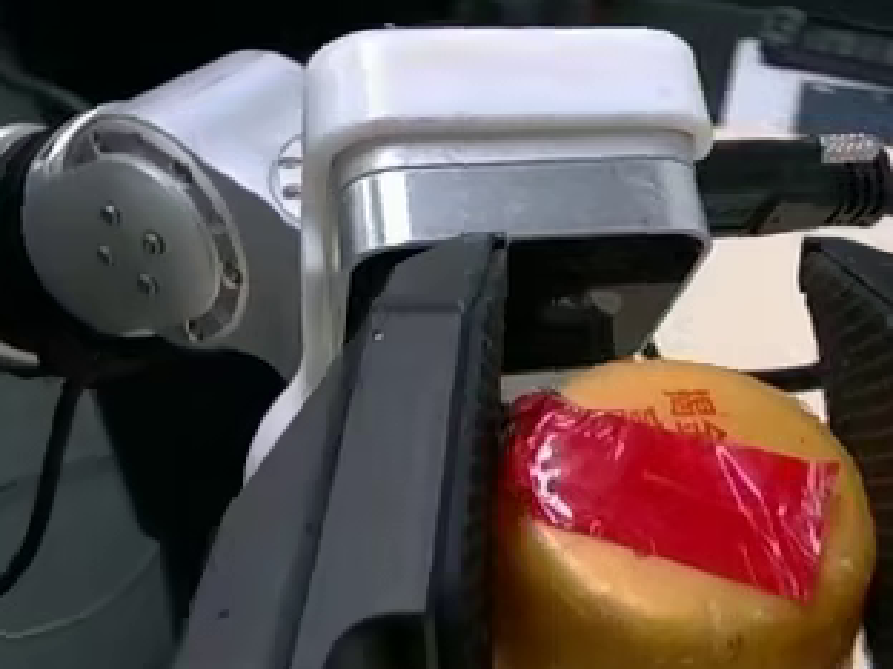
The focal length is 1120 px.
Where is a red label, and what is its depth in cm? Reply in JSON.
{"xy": [685, 496], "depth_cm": 7.7}
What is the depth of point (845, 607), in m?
0.075
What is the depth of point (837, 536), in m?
0.076
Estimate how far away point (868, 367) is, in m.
0.083
